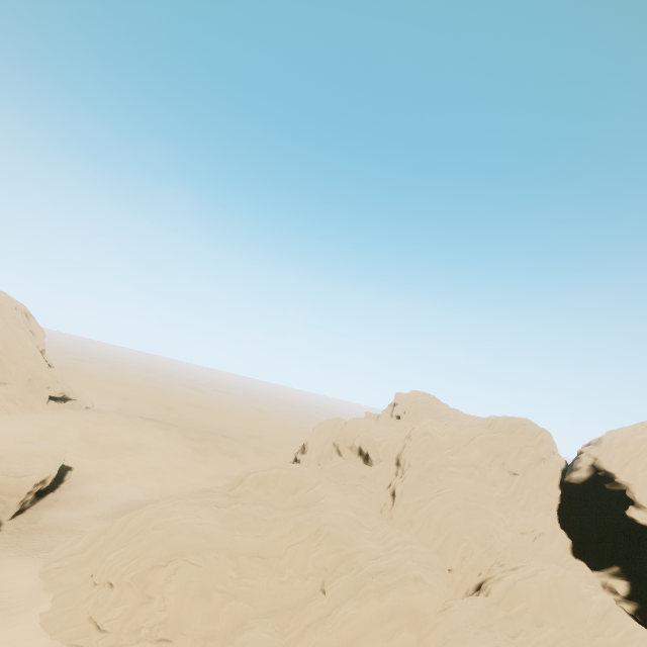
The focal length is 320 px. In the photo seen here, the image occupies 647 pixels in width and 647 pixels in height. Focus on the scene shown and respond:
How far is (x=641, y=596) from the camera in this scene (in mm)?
31266

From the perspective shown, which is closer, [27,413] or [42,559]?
[42,559]

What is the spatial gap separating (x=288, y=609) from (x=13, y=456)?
38.9 metres

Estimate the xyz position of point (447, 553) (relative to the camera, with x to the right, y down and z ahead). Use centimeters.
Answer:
(1300, 2415, 3397)

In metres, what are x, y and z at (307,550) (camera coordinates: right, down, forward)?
(-1.49, 21.55, 30.72)

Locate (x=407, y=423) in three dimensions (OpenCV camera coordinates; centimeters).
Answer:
(1427, 1683, 5469)

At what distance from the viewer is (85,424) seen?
194 ft

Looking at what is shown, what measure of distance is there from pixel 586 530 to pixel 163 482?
60.0m

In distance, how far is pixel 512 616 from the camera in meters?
28.2

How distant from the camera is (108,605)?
25.9 m

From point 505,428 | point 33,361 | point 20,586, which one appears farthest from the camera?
point 33,361

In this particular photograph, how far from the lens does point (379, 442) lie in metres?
49.4

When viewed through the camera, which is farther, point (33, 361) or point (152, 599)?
point (33, 361)

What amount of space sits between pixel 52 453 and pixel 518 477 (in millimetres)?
62847

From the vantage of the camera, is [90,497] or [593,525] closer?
[593,525]

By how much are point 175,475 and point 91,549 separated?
26.1 m

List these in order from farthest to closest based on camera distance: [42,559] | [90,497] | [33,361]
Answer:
[33,361], [90,497], [42,559]

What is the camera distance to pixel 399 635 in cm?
2509

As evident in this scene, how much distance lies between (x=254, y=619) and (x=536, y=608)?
24.7 metres

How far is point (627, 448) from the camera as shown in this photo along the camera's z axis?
125ft

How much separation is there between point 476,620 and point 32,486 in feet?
163

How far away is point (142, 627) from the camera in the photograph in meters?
25.3

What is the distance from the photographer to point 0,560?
101 ft
